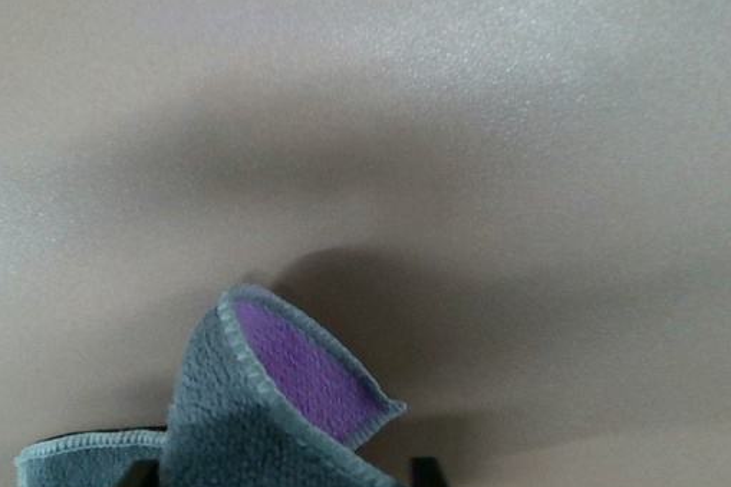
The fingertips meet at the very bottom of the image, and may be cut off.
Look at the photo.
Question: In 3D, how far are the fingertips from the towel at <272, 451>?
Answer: 4.2 centimeters.

